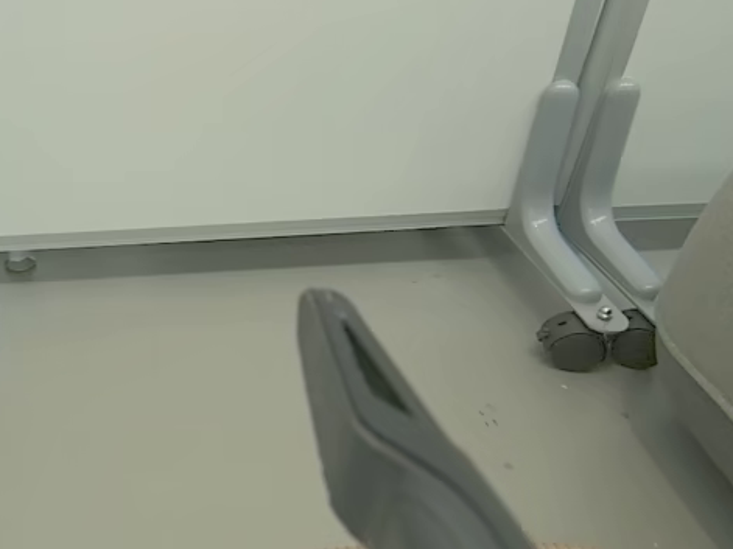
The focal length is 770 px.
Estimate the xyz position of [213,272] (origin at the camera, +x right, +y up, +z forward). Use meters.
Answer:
(-0.177, 0.003, 0.920)

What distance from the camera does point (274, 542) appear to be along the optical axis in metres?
0.634

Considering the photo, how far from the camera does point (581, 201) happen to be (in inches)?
38.05

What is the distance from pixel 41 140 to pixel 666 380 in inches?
24.45

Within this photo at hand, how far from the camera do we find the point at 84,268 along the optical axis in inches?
34.87

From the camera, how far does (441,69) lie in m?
0.839

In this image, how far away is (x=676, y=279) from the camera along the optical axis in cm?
74.3

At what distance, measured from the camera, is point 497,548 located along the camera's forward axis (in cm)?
7.4

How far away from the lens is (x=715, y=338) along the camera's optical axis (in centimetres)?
69.6

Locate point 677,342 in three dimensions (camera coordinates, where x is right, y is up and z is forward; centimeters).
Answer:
(25.1, -5.7, 73.8)

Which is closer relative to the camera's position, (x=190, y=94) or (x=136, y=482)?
(x=136, y=482)

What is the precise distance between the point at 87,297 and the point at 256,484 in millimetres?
316

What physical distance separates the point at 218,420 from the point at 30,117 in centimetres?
35.8

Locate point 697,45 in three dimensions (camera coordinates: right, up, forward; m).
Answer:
(0.335, 0.240, 0.921)

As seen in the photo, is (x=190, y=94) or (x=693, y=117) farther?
(x=693, y=117)

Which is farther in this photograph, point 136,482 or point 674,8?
point 674,8

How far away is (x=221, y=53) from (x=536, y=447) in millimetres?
476

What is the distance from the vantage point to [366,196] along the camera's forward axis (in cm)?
90.4

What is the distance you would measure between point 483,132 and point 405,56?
0.136 metres

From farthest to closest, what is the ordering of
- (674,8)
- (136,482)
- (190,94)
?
(674,8), (190,94), (136,482)

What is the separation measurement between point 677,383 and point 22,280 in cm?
66.7

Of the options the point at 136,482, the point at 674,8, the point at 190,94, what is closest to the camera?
the point at 136,482

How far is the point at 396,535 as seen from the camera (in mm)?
80
